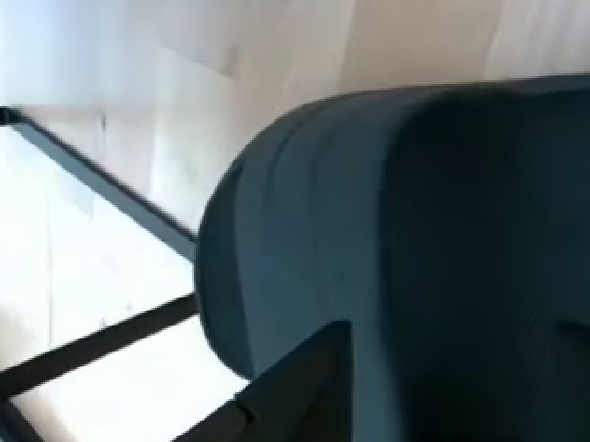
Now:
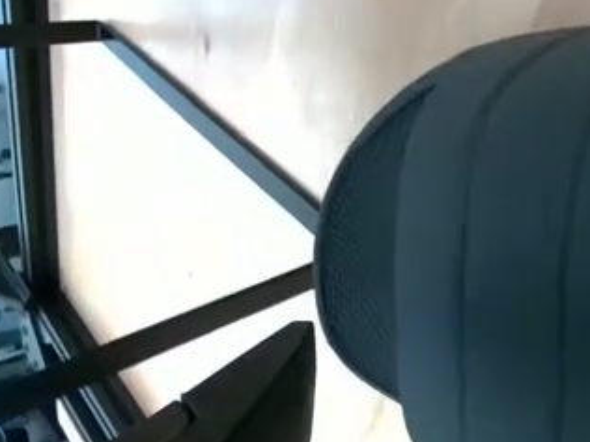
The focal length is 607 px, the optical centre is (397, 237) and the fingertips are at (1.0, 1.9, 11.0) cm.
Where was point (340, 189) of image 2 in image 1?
[207, 227]
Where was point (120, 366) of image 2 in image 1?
[13, 392]
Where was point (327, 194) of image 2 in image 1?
[199, 232]
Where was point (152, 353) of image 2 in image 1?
[46, 378]
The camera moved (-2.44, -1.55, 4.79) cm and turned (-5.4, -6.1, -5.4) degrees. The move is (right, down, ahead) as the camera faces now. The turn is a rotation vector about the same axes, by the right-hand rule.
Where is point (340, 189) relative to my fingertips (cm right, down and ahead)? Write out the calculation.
Same point in image 1: (207, 227)
Lens distortion: small
Without the rotation = (207, 227) rotated by (5.4, 6.1, 5.4) degrees = (279, 156)
Parallax in x = 279 - 340 = -61 px
Pixels from centre = 279 - 397 = -118 px
Depth = (focal length * move right - pixels from centre * move ahead) / parallax = (607 * (-2.44) - (-118) * 4.79) / (-61) = (-1481.08 - (-565.22)) / (-61) = -915.86 / (-61) = 15.0 cm
Right of the camera = (x - centre x) * depth / focal length = (340 - 397) * 15.0 / 607 = -1.4 cm
Down from the camera = (y - centre y) * depth / focal length = (189 - 237) * 15.0 / 607 = -1.2 cm
From the fingertips = (right, down, depth) - fingertips = (-1.4, -1.2, 15.0) - (1.0, 1.9, 11.0) = (-2.4, -3.1, 4.0) cm
Between the fingers? no
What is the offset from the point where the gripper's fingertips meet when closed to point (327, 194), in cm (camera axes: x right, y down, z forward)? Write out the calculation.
Same point in image 1: (199, 232)
Lens distortion: small
Without the rotation = (199, 232) rotated by (5.4, 6.1, 5.4) degrees = (271, 160)
Parallax in x = 271 - 327 = -56 px
Pixels from centre = 271 - 397 = -126 px
Depth = (focal length * move right - pixels from centre * move ahead) / parallax = (607 * (-2.44) - (-126) * 4.79) / (-56) = (-1481.08 - (-603.54)) / (-56) = -877.54 / (-56) = 15.7 cm
Right of the camera = (x - centre x) * depth / focal length = (327 - 397) * 15.7 / 607 = -1.8 cm
Down from the camera = (y - centre y) * depth / focal length = (194 - 237) * 15.7 / 607 = -1.1 cm
From the fingertips = (right, down, depth) - fingertips = (-1.8, -1.1, 15.7) - (1.0, 1.9, 11.0) = (-2.8, -3.0, 4.7) cm
Between the fingers? no
